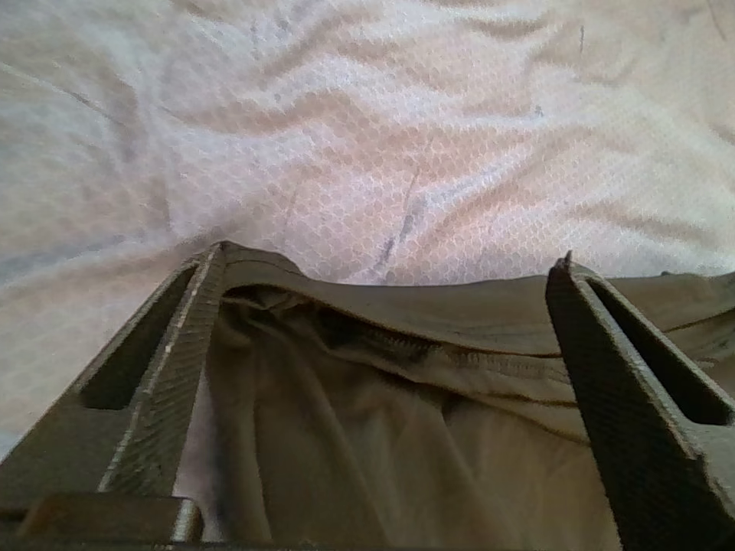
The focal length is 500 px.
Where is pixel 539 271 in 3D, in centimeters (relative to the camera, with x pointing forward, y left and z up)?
(32.4, -11.0, 0.2)

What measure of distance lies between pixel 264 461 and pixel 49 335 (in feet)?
0.31

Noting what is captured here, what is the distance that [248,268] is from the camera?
0.21 meters

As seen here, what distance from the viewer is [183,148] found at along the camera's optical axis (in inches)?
8.82

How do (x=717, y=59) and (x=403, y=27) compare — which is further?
(x=717, y=59)

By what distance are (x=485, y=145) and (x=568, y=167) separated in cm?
8.0

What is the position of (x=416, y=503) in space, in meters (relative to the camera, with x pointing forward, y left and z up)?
(0.220, -0.021, -0.102)

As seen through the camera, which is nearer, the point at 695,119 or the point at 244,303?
the point at 244,303

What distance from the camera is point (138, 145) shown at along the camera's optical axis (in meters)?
0.21

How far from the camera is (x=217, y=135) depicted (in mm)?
234

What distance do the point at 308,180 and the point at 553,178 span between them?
0.620 feet

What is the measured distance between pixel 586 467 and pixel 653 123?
307 mm

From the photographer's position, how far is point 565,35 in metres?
0.41

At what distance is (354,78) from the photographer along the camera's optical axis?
285mm

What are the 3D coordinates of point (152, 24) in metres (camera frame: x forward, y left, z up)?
(0.231, 0.102, 0.119)

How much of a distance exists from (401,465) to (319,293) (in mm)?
86

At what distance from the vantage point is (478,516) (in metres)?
0.23

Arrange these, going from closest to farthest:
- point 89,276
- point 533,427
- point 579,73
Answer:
point 89,276, point 533,427, point 579,73

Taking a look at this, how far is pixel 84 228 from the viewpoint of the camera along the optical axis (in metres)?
0.20

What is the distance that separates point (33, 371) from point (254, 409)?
0.08 m

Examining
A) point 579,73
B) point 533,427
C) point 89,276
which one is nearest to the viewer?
point 89,276

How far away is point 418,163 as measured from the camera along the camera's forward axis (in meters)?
0.29

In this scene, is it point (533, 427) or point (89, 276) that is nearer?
point (89, 276)
